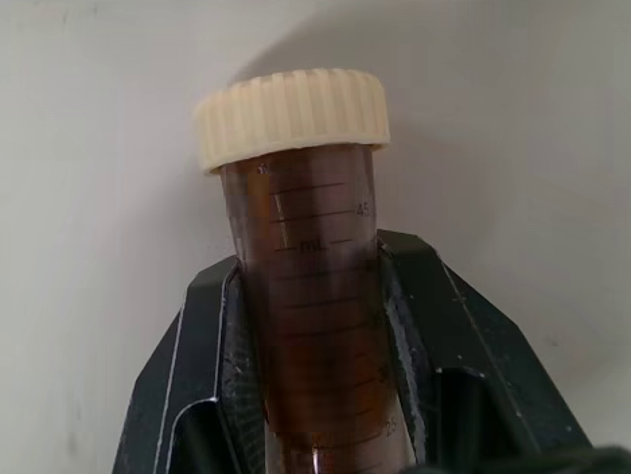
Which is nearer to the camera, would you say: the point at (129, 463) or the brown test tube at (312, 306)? The point at (129, 463)
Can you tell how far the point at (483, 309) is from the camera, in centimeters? 7.1 cm
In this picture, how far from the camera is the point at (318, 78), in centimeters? 7.6 cm
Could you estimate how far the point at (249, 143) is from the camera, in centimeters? 7.7 cm
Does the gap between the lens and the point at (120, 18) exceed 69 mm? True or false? True
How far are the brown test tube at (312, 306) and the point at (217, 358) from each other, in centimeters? 1.8 cm
